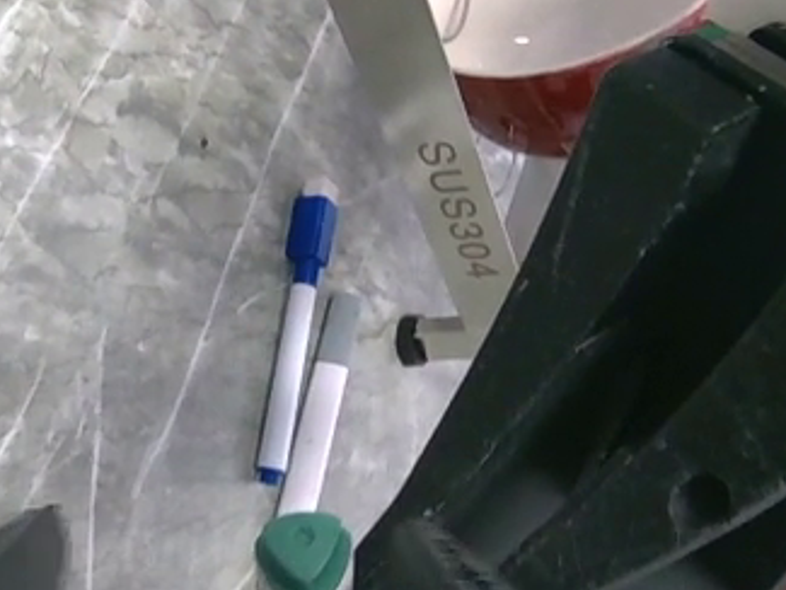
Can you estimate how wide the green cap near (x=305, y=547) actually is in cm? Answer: About 1.2 cm.
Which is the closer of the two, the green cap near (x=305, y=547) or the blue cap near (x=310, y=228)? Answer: The green cap.
